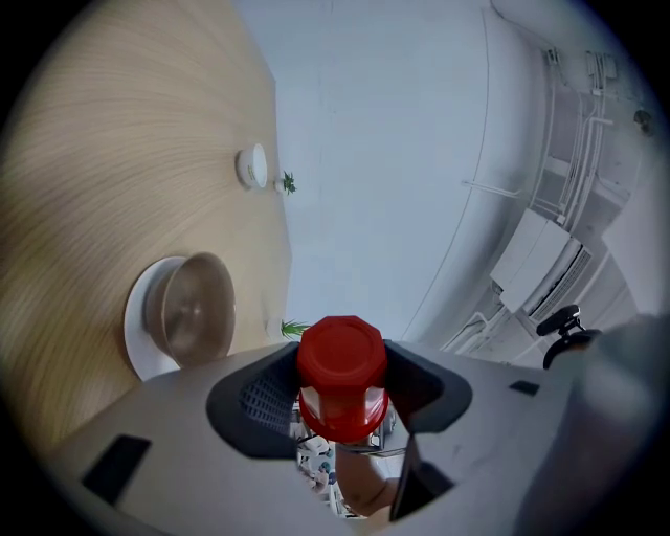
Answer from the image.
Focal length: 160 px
<question>In terms of distance to the camera, which is greater: the surface at x=393, y=215 or the surface at x=280, y=153?</question>
<answer>the surface at x=393, y=215</answer>
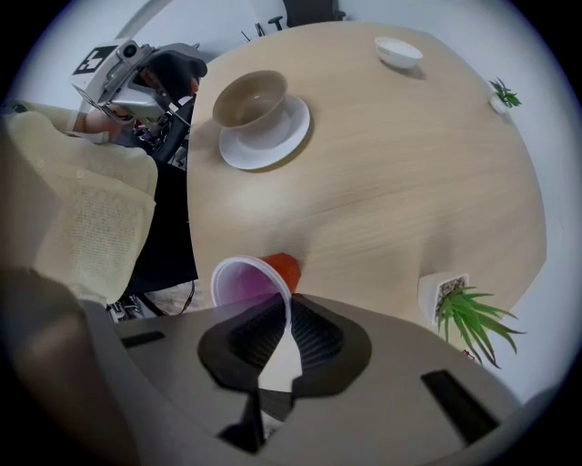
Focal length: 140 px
<question>In terms of distance to the camera, which is greater: the surface at x=193, y=185 or the surface at x=394, y=305?</question>
<answer>the surface at x=193, y=185</answer>
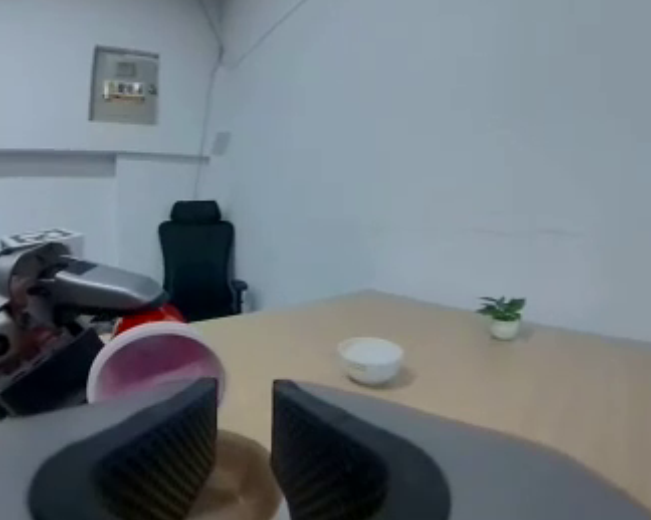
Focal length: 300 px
<question>In terms of distance to the camera, which is greater: the surface at x=493, y=326 or the surface at x=396, y=1?</question>
<answer>the surface at x=396, y=1</answer>
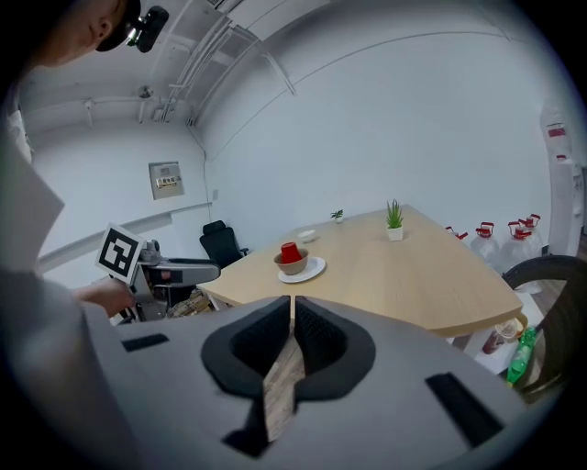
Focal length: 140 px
<question>In terms of distance to the camera, which is greater: the surface at x=381, y=297 or the surface at x=404, y=135?</question>
<answer>the surface at x=404, y=135</answer>
